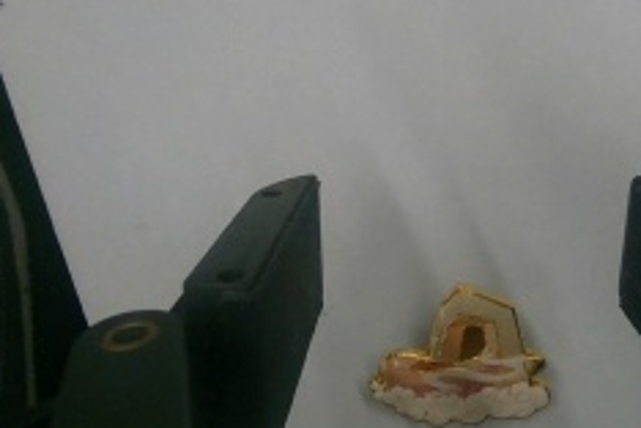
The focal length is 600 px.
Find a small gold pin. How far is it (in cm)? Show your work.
Position in the image: (461, 374)
Edge pixels: (421, 422), (520, 327)
Span in the image = √((520 - 421)² + (422 - 327)²) = 137 px
Real span ≈ 3.0 cm
Distance from the camera = focal length × real span / span in the image = 600 × 3.0 / 137 = 13.1 cm
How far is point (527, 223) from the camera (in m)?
0.14
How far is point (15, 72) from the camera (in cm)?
15.2
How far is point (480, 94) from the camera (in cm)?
15.1
